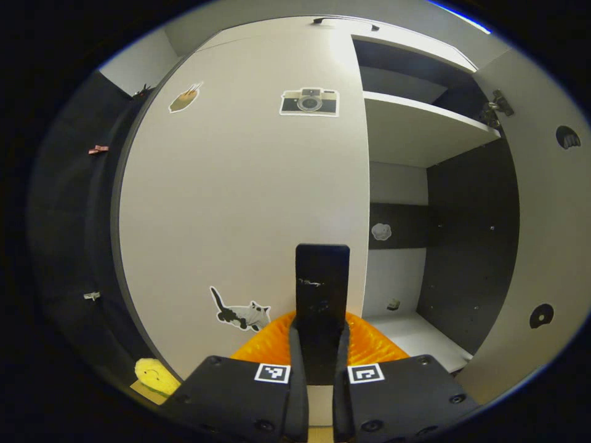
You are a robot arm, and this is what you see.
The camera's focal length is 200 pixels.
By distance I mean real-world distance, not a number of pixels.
Compute the norm of the vector from the point at (391, 255) to the point at (309, 284).
The vector from the point at (391, 255) to the point at (309, 284) has a length of 42.0 centimetres.
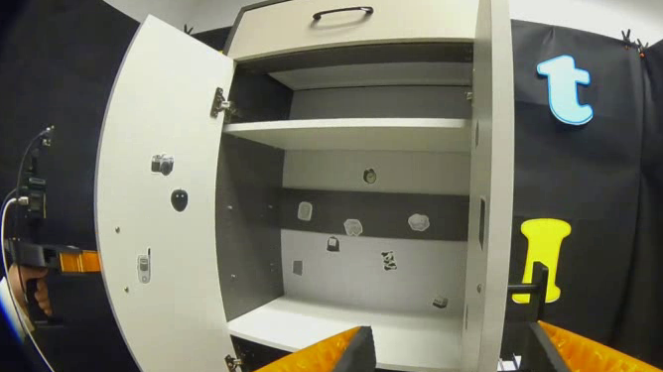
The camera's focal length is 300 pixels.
Compute the norm of the vector from the point at (342, 305) to the point at (204, 112).
The vector from the point at (342, 305) to the point at (204, 112) has a length of 56.3 centimetres.
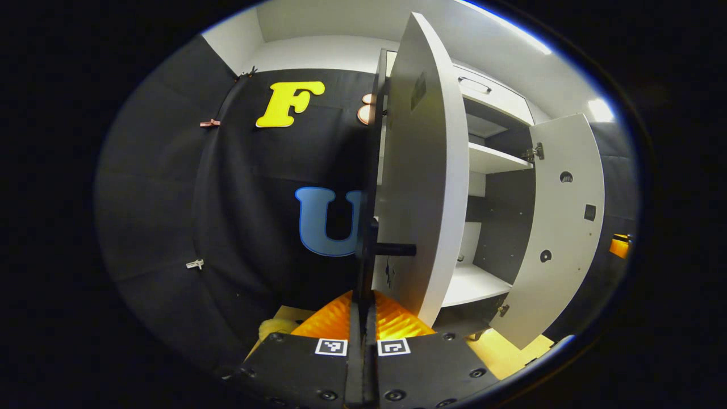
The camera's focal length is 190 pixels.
Compute the norm of the vector from the point at (469, 299) to the point at (270, 103).
The vector from the point at (469, 299) to the point at (270, 103) has a length of 114.1 centimetres.
